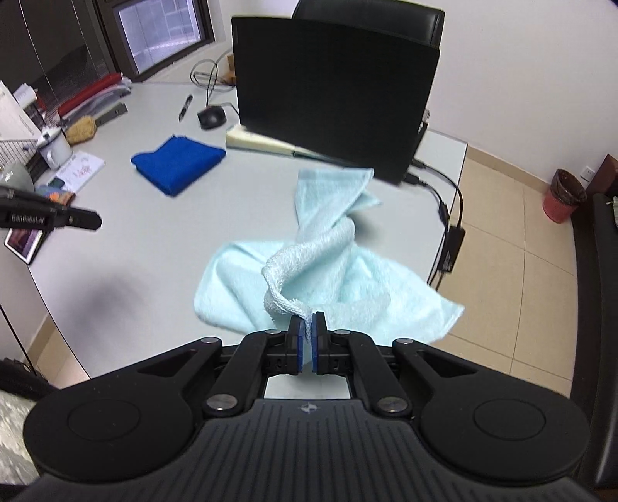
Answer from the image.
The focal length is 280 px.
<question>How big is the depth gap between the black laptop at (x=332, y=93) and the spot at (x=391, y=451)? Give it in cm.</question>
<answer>Roughly 31.9 centimetres</answer>
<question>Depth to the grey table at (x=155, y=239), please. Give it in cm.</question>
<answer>Roughly 40.0 centimetres</answer>
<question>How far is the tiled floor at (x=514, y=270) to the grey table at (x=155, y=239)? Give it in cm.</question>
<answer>Roughly 144.6 centimetres</answer>
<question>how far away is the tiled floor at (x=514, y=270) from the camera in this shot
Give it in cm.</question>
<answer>Roughly 113.5 centimetres</answer>
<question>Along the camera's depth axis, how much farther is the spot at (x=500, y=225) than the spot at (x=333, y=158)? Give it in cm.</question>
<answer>Roughly 82.7 centimetres</answer>
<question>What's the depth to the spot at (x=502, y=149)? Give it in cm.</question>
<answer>Roughly 140.7 centimetres</answer>
